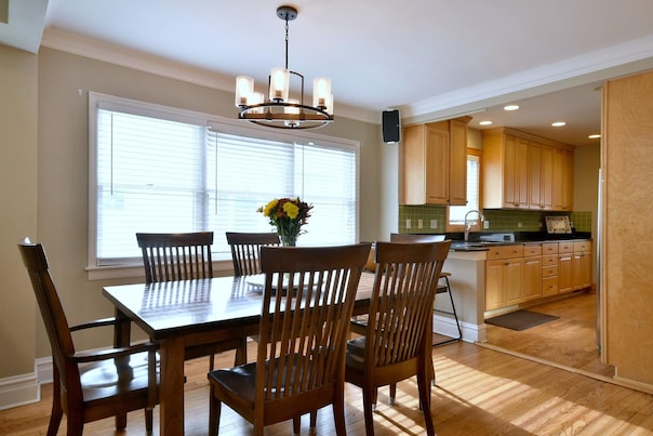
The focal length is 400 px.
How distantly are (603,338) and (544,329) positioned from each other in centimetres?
140

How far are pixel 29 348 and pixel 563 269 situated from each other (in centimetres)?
617

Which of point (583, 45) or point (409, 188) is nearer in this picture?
point (583, 45)

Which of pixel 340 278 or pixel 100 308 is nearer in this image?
pixel 340 278

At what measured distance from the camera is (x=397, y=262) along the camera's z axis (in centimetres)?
174

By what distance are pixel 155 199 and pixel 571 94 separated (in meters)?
3.81

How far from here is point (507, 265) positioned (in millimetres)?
4780

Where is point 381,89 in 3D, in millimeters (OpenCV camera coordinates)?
(541, -1275, 3955)

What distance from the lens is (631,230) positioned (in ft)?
9.24

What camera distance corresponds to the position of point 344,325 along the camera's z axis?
5.42 feet

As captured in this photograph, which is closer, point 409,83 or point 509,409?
point 509,409

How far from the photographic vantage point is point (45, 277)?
145 cm

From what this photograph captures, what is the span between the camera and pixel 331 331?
1647 millimetres

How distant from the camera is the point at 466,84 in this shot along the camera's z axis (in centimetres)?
380

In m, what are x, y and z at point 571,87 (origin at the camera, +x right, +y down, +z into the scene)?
(1.97, -1.05, 3.20)

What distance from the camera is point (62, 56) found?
284 centimetres

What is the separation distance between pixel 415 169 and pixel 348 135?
86 cm

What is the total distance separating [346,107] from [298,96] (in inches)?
24.4

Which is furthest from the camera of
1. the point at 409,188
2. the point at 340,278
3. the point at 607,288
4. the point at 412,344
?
the point at 409,188

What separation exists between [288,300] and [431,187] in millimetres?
3443

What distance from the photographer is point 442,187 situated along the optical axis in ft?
15.4

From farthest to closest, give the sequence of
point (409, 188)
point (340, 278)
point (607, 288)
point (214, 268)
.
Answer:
point (409, 188), point (214, 268), point (607, 288), point (340, 278)

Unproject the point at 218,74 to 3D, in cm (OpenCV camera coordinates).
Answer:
(-95, -127, 351)
